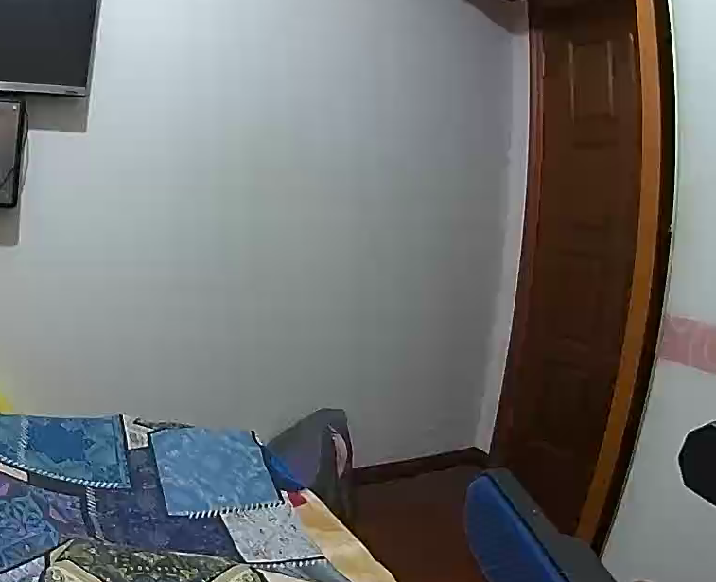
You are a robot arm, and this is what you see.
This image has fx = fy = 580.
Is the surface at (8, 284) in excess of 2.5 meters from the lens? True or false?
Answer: false
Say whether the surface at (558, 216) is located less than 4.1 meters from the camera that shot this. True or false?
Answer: true
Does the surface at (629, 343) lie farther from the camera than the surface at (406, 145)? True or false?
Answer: false
